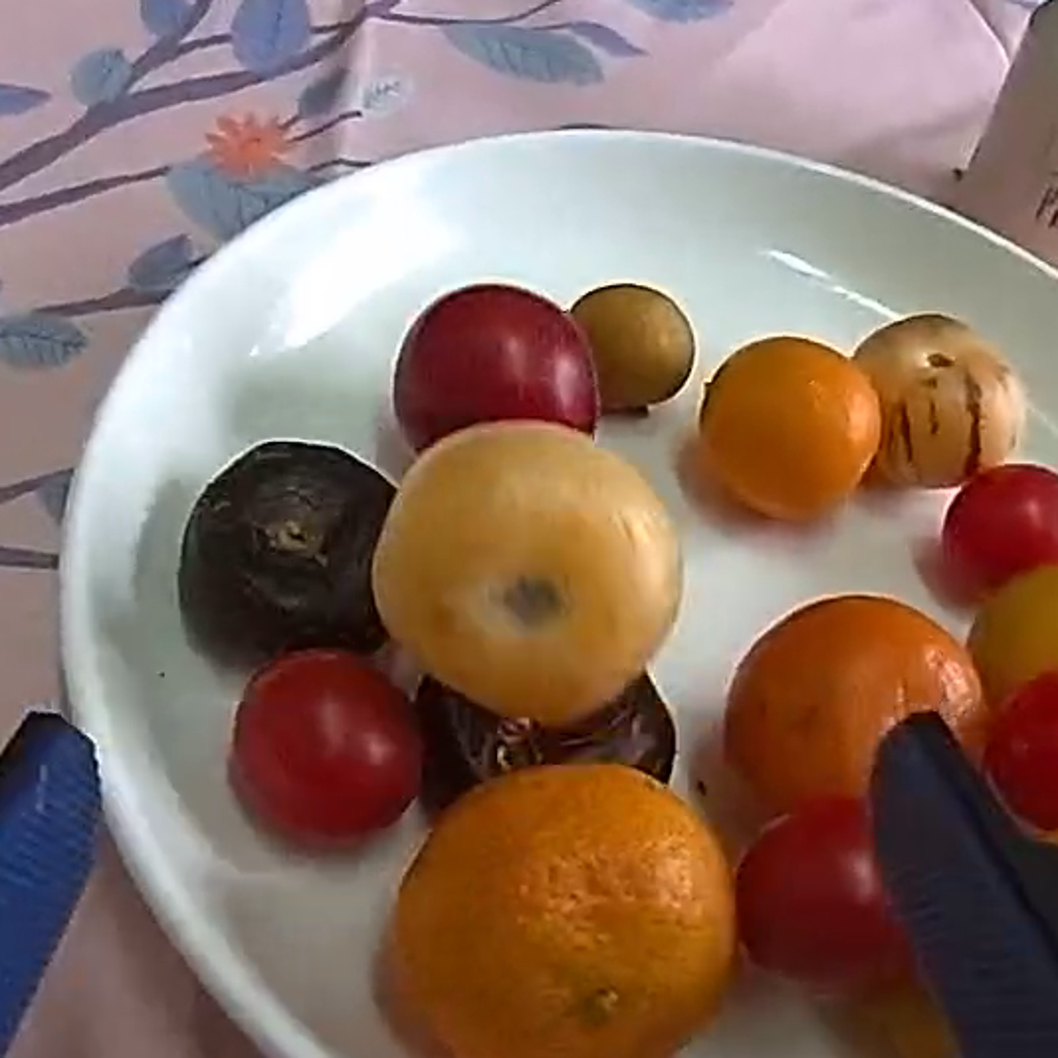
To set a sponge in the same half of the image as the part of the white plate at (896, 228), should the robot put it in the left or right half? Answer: Right
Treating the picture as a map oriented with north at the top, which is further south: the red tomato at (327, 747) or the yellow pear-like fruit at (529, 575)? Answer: The red tomato
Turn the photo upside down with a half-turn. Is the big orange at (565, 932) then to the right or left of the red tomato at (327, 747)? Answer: Left
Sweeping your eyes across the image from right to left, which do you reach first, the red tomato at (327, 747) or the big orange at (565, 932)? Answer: The big orange
